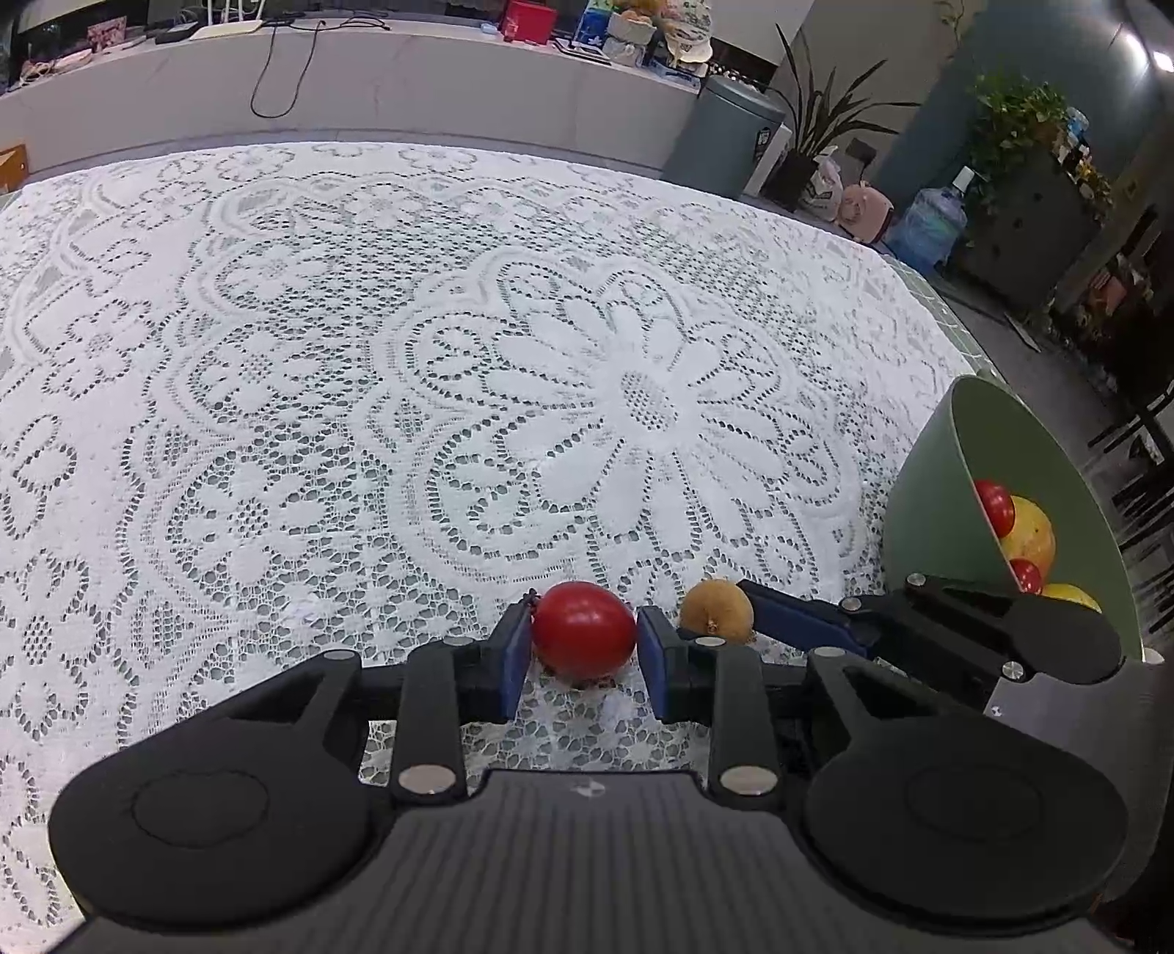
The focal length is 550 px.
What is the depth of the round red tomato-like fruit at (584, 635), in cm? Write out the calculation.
True size ≈ 3.0 cm
Opposite edges: (584, 581), (584, 682)
Size in the image = 682 − 581 = 101 px
Distance = focal length × true size ÷ size in the image = 550 × 3.0 ÷ 101 = 16.3 cm
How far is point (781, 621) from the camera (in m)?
0.178
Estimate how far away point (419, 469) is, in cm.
19.7
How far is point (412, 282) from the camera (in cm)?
25.5
